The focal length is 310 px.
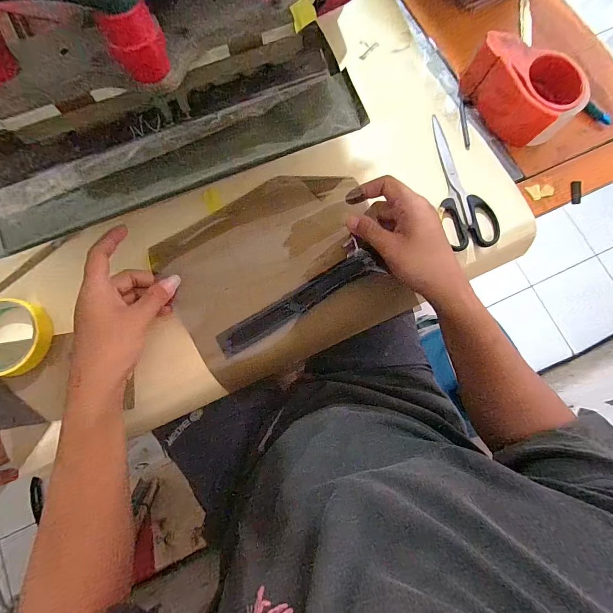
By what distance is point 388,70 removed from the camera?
45.0 cm

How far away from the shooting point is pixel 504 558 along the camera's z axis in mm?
184

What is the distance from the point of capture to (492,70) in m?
0.386

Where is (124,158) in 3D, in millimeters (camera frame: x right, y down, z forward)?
(-182, -147, 313)

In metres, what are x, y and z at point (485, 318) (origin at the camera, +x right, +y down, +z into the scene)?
(0.187, 0.012, 0.328)

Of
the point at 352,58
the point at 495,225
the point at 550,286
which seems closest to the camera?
the point at 495,225

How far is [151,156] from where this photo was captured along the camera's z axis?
1.037ft

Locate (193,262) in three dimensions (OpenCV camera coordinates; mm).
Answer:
(-139, -54, 385)

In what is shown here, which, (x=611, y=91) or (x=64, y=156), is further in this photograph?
(x=611, y=91)

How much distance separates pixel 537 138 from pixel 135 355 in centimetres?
54.6

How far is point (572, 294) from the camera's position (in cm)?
118.2

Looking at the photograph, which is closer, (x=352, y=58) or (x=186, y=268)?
(x=186, y=268)

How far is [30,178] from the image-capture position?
0.307 metres

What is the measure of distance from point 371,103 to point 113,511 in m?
0.576

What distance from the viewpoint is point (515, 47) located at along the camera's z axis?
1.233ft

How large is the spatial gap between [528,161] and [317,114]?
29.8 centimetres

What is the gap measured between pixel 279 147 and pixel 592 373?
1.359 m

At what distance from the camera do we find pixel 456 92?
44.1 centimetres

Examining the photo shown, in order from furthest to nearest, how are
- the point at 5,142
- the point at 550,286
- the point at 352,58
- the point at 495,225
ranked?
1. the point at 550,286
2. the point at 352,58
3. the point at 495,225
4. the point at 5,142

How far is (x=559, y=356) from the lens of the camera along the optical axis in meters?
1.249

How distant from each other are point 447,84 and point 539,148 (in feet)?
0.512

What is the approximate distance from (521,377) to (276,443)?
1.053 feet

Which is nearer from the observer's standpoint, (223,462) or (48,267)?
(48,267)
